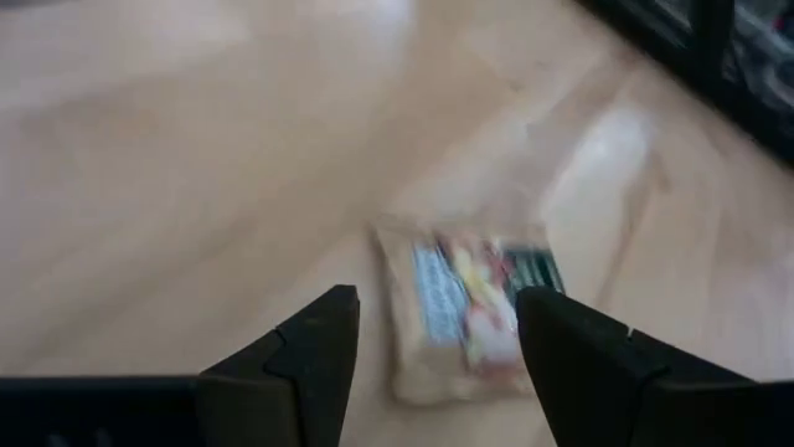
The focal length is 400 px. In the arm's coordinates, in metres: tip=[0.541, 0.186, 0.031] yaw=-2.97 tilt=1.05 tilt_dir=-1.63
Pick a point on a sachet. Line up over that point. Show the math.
Sachet: at (472, 312)
Where the gripper would land: (408, 323)
Offset right in the image ≈ 0.023 m
Offset up in the image ≈ 0.007 m
Image right, in the arm's axes = (cos(yaw), sin(yaw)) = (cos(-2.97), sin(-2.97)) = (-0.985, -0.171)
Image up, in the arm's axes = (-sin(yaw), cos(yaw)) = (0.171, -0.985)
Move = offset right × image right + offset up × image up = 0.023 × (-0.985, -0.171) + 0.007 × (0.171, -0.985) = (-0.021, -0.011) m
Target = tip + move = (0.541, 0.186) + (-0.021, -0.011) = (0.520, 0.175) m
Distance to move = √((-0.021)² + (-0.011)²) = 0.024 m
Lined up to begin with (within 0.02 m)? 0.024 ≥ 0.02, so no
